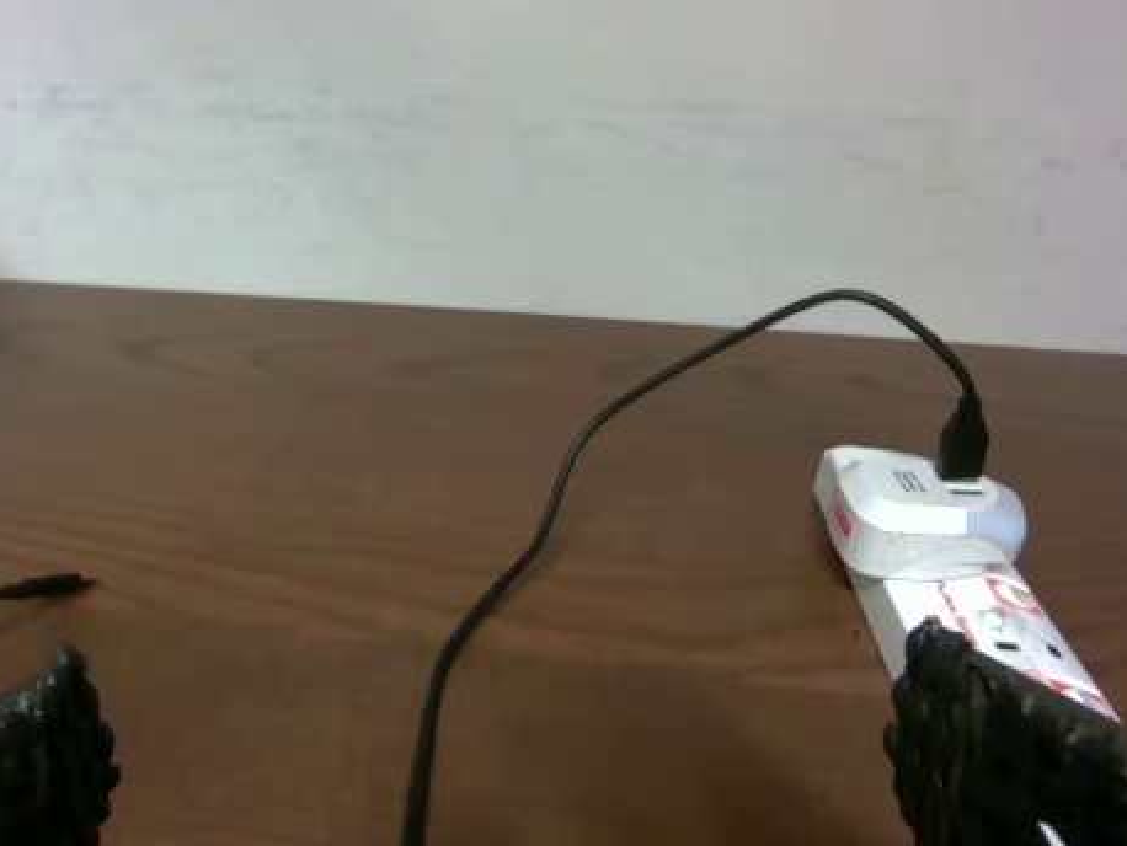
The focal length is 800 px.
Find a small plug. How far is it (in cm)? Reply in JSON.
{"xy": [963, 441], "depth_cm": 32.8}
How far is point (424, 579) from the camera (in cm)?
35.7
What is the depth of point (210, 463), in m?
0.436
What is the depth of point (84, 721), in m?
0.092
